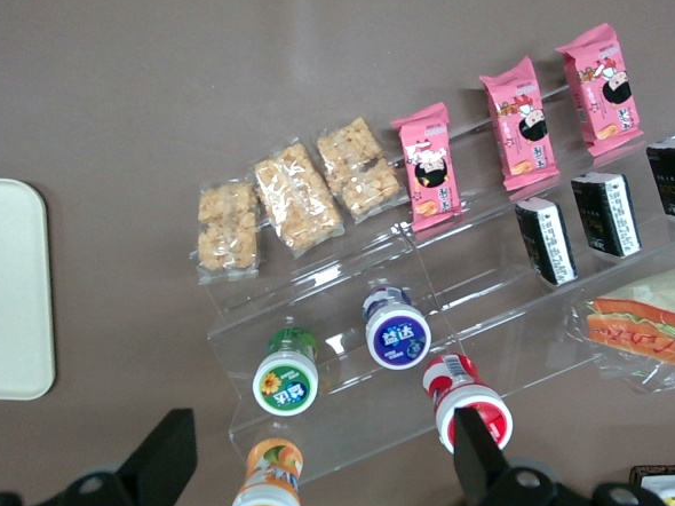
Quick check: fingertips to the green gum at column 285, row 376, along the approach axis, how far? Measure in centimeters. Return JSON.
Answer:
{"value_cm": 21.3}
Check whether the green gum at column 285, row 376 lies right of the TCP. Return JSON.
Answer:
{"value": false}
